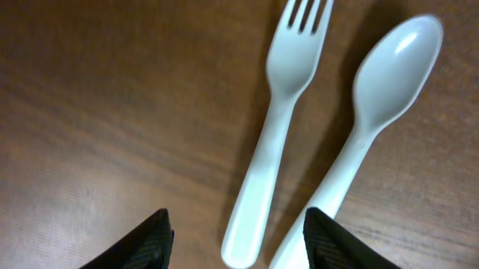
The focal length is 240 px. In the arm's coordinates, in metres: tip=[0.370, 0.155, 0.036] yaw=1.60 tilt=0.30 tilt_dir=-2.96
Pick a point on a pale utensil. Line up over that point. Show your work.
Pale utensil: pixel (398, 63)
Spot straight below the gripper: (243, 182)
Offset right in the image ≈ 0.079 m
Offset up in the image ≈ 0.066 m
Image right, in the arm's axes = (cos(yaw), sin(yaw)) = (cos(1.60), sin(1.60)) = (-0.029, 1.000)
Image up, in the arm's axes = (-sin(yaw), cos(yaw)) = (-1.000, -0.029)
Move = offset right × image right + offset up × image up = 0.079 × (-0.029, 1.000) + 0.066 × (-1.000, -0.029) = (-0.068, 0.077) m
Goal = tip + move = (0.370, 0.155) + (-0.068, 0.077) = (0.302, 0.232) m
Distance to move = √((-0.068)² + 0.077²) = 0.103 m
Already lined up (within 0.02 m)? 0.103 ≥ 0.02, so no
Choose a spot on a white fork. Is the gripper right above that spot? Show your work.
White fork: pixel (296, 45)
Spot straight below the gripper: (243, 182)
Offset right in the image ≈ 0.026 m
Offset up in the image ≈ 0.074 m
Image right, in the arm's axes = (cos(yaw), sin(yaw)) = (cos(1.60), sin(1.60)) = (-0.029, 1.000)
Image up, in the arm's axes = (-sin(yaw), cos(yaw)) = (-1.000, -0.029)
Move = offset right × image right + offset up × image up = 0.026 × (-0.029, 1.000) + 0.074 × (-1.000, -0.029) = (-0.075, 0.024) m
Goal = tip + move = (0.370, 0.155) + (-0.075, 0.024) = (0.295, 0.179) m
Distance to move = √((-0.075)² + 0.024²) = 0.079 m
Lined up (within 0.02 m)? 0.079 ≥ 0.02, so no
